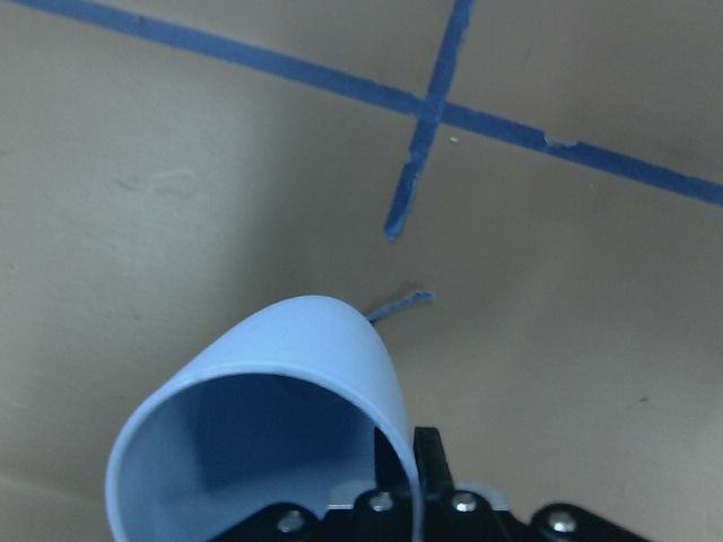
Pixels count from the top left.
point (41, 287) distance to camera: 0.257 metres
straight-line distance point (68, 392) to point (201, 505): 0.140 metres
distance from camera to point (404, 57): 0.238 metres
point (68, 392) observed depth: 0.268 metres
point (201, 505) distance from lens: 0.170 metres
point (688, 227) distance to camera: 0.255 metres
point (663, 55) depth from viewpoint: 0.239 metres
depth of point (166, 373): 0.266 metres
